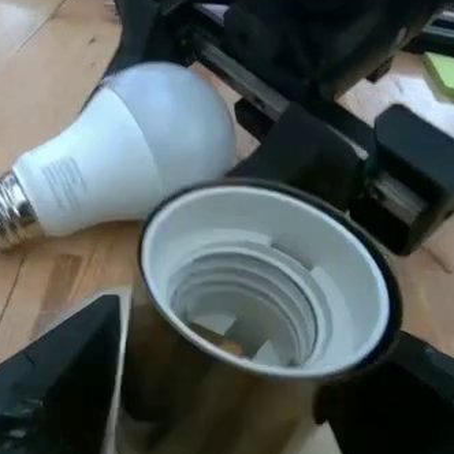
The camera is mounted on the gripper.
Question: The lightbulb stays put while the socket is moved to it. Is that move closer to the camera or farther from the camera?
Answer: Farther.

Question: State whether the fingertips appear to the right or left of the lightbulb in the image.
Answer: Right.

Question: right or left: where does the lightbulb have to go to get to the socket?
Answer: Right.

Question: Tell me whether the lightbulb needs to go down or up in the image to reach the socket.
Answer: Down.

